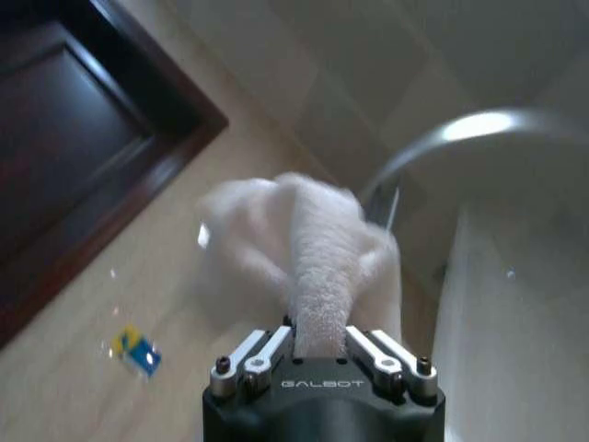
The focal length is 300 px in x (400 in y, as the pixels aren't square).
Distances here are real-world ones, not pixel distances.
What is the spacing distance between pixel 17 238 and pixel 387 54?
1.254 metres

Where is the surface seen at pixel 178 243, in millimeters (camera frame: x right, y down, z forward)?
(-384, 41, 971)

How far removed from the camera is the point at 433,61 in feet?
3.348

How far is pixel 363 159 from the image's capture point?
1301mm

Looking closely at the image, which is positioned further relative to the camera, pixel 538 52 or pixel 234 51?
pixel 234 51

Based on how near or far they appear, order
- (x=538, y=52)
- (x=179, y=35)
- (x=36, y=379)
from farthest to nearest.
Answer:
(x=179, y=35), (x=538, y=52), (x=36, y=379)

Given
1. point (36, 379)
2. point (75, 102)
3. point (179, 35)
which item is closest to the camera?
point (36, 379)

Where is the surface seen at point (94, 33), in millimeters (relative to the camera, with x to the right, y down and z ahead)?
(-821, -587, 1210)

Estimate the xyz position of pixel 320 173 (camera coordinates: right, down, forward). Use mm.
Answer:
(113, -187, 1409)

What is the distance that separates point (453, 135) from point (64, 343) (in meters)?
1.055

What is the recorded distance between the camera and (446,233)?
1284mm

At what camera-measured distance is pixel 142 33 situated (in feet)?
3.968

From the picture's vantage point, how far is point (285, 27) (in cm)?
119.2

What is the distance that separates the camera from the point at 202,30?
136.4 centimetres

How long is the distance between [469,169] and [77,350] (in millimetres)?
1322

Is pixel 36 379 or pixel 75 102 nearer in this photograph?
pixel 36 379

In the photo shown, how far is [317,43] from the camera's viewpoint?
1166 millimetres

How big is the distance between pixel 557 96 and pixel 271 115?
41.10 inches

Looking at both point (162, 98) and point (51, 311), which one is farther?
point (162, 98)

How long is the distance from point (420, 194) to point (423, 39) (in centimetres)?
45.9

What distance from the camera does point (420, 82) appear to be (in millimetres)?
1067

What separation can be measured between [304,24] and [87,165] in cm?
87.3

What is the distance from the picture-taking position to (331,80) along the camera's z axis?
120.8cm
